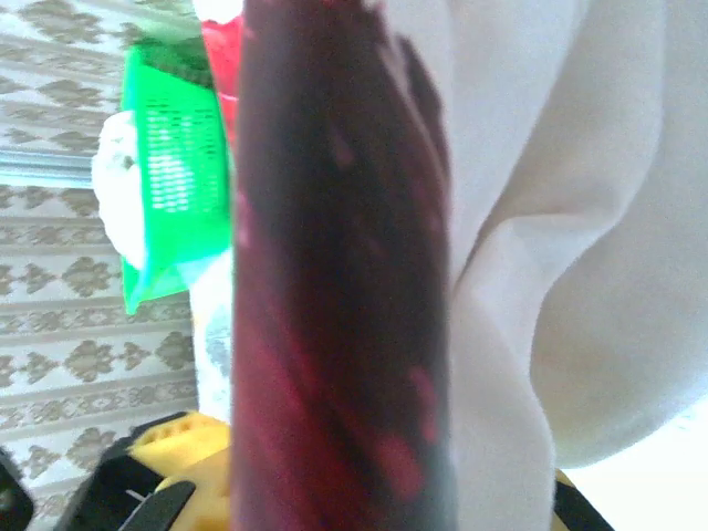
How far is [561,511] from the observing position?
0.056 metres

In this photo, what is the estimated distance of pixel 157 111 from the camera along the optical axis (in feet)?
1.473

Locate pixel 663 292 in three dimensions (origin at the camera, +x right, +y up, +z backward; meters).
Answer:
(0.089, -0.008, -0.124)

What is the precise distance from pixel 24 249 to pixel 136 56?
0.428 meters

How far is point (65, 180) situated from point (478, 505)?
0.854 m

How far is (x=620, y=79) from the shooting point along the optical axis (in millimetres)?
126

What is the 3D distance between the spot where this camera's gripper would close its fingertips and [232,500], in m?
0.039

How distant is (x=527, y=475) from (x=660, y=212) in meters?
0.100

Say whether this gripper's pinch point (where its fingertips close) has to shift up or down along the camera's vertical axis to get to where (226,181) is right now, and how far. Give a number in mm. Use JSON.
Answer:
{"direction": "up", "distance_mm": 129}

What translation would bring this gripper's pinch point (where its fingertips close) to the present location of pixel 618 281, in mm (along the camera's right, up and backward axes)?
(78, 31, -37)

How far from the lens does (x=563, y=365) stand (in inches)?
5.49

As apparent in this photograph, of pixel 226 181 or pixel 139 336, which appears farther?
pixel 139 336

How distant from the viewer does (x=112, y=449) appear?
270mm

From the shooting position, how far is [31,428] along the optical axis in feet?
2.141

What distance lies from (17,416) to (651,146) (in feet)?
2.750

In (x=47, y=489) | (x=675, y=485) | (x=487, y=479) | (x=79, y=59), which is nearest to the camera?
(x=487, y=479)

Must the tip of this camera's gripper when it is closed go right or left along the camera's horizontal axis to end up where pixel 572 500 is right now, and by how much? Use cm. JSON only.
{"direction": "right", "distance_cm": 2.8}

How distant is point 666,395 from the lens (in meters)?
0.124

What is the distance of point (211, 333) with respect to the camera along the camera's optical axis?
1.985 feet

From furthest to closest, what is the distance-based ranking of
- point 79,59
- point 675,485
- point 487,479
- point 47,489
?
point 47,489 > point 79,59 > point 675,485 > point 487,479

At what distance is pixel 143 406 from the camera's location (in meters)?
0.733

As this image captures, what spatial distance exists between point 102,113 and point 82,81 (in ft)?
0.268

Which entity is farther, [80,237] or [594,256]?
[80,237]

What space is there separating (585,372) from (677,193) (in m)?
0.060

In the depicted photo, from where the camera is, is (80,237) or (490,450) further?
(80,237)

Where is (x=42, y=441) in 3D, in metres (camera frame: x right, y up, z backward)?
(-0.484, -0.272, -0.657)

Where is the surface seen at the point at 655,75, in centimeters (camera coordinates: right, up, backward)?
(8.6, 5.5, -12.3)
